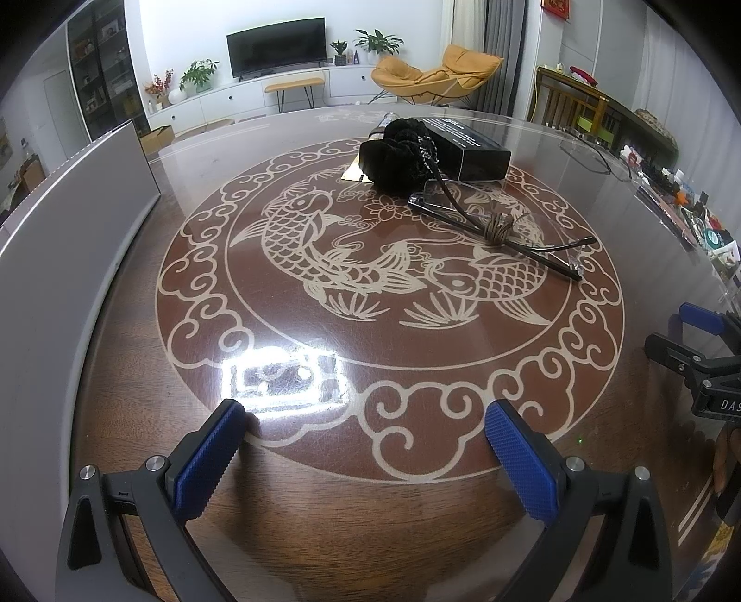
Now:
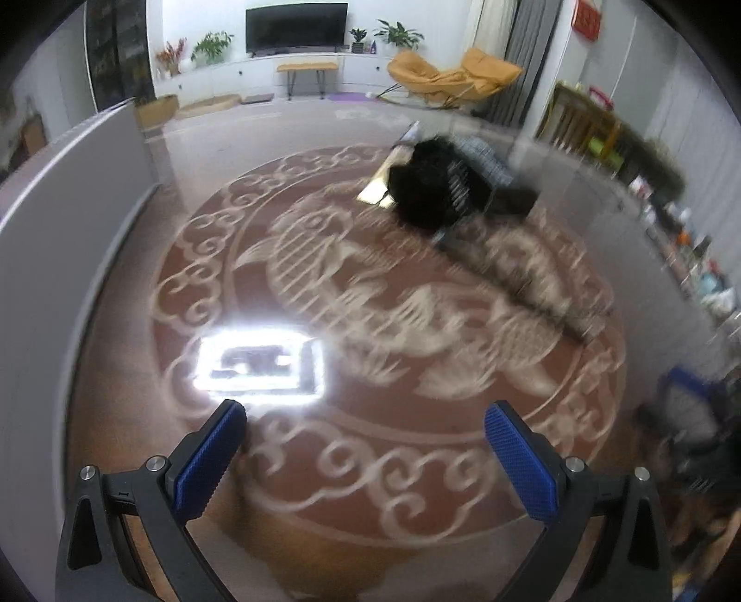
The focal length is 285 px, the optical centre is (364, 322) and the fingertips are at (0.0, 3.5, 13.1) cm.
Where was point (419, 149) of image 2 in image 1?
[388, 129]
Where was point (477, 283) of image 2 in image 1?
[455, 234]
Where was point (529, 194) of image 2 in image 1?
[499, 157]
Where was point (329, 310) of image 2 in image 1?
[312, 268]
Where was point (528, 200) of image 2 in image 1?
[501, 164]
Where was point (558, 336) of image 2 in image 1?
[545, 275]
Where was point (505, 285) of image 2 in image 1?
[483, 234]
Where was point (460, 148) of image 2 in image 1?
[429, 124]
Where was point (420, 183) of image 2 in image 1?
[390, 156]
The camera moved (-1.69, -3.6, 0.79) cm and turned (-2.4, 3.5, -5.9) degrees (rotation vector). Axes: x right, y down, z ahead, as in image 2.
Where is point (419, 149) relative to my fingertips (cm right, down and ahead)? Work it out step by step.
Same point in image 1: (388, 129)
Lens distortion: too large to triangulate
Estimated depth ≈ 18.9 cm
Right of the camera ≈ 4.3 cm
Down from the camera ≈ -13.4 cm
Offset = (right, down, depth) − fingertips = (4.3, -13.4, 18.9) − (0.0, 3.5, 13.1) = (4.3, -16.9, 5.8) cm
Between the fingers? no
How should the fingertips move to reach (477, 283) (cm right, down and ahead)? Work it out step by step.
Same point in image 1: (455, 234)
Lens distortion: small
Without the rotation = (455, 234) rotated by (2.4, -3.5, 5.9) degrees = (446, 231)
Parallax in y = 231 − 283 = -52 px
Pixels from centre = 231 − 322 = -91 px
Depth = (focal length × move down − pixels from centre × move ahead) ÷ parallax = (285 × (-3.6) − (-91) × 0.79) ÷ (-52) = (-1026 − (-71.89)) ÷ (-52) = -954.11 ÷ (-52) = 18.3 cm
Right of the camera ≈ 7.8 cm
Down from the camera ≈ -2.7 cm
Offset = (right, down, depth) − fingertips = (7.8, -2.7, 18.3) − (0.0, 3.5, 13.1) = (7.8, -6.2, 5.2) cm
Between the fingers? no
